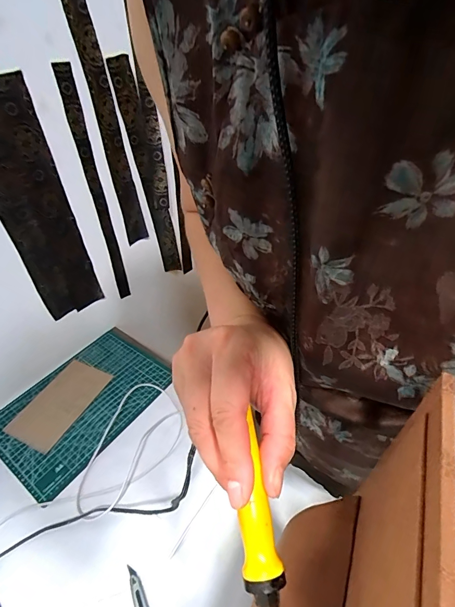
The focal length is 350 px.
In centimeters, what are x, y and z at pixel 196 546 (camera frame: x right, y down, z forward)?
(-4.2, 33.4, 48.0)

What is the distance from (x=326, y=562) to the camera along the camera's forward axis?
224mm

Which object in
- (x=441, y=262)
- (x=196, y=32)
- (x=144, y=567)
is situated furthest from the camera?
(x=144, y=567)

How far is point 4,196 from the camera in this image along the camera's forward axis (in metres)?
0.546

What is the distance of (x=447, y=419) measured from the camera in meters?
0.154

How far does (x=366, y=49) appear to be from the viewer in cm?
13.4

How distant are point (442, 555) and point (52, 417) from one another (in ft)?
2.172

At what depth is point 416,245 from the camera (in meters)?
0.167

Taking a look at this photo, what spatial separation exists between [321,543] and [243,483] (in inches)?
4.13

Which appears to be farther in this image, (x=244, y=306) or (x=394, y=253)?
(x=244, y=306)

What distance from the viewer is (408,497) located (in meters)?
0.154

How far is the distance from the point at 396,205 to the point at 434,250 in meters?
0.028

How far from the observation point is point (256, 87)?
0.603 feet

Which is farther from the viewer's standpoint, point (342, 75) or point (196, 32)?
point (196, 32)

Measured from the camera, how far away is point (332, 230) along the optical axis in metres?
0.175

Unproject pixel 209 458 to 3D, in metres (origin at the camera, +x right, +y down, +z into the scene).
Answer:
(-0.010, 0.086, 0.194)

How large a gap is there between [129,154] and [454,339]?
66.7cm

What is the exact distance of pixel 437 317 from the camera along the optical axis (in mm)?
177

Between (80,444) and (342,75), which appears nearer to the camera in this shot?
(342,75)

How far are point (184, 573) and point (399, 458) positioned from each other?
41.5 cm

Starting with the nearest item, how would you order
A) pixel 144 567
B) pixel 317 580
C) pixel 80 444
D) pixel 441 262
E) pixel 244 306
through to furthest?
pixel 441 262 → pixel 317 580 → pixel 244 306 → pixel 144 567 → pixel 80 444

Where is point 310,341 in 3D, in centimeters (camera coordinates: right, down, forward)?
(5.2, 2.4, 21.9)

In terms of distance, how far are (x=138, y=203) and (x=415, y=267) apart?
667 mm
